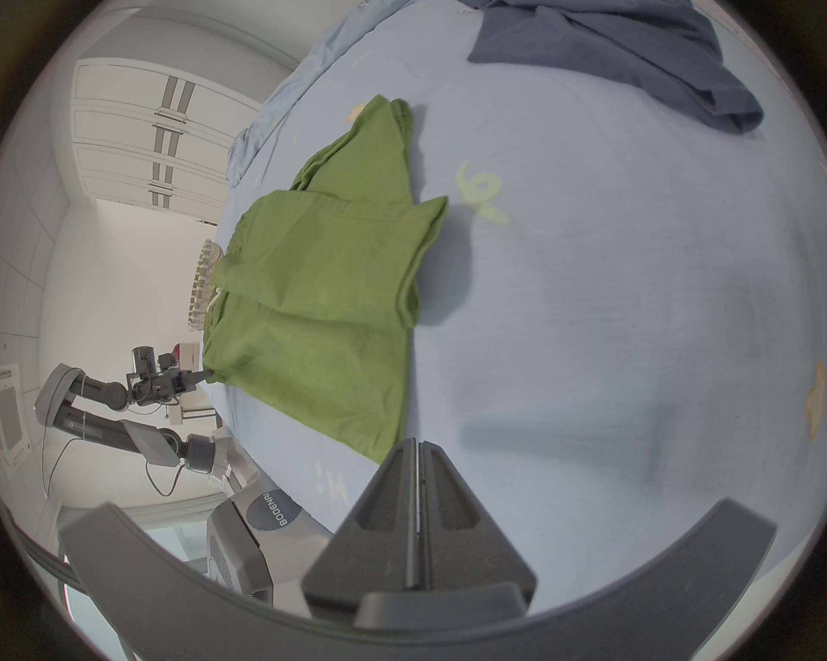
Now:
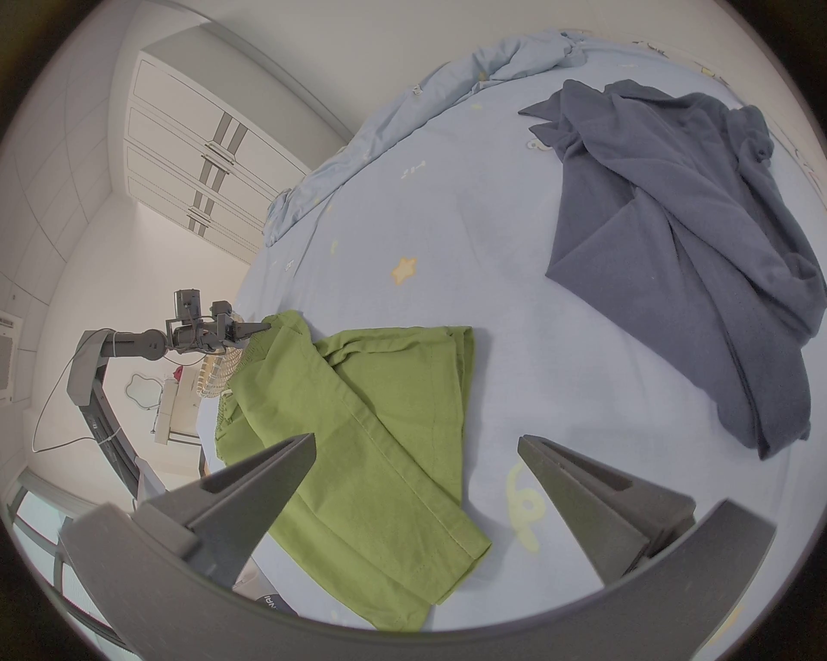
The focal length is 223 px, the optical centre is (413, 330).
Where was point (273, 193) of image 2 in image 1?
[231, 140]
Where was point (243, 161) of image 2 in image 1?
[195, 117]
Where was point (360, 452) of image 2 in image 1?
[319, 228]
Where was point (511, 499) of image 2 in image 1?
[464, 184]
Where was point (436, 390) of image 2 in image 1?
[382, 144]
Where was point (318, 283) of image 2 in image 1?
[283, 167]
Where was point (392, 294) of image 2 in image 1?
[346, 127]
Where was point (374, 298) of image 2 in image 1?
[332, 138]
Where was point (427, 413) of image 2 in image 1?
[375, 162]
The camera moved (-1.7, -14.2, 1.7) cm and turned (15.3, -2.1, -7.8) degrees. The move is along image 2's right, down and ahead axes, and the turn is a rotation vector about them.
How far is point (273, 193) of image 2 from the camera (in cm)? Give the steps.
Match in image 1: (231, 140)
Lens distortion: too large to triangulate
Estimated depth: about 120.0 cm
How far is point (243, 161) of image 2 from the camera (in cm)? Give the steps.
Match in image 1: (195, 117)
Lens distortion: too large to triangulate
Estimated depth: about 93.9 cm
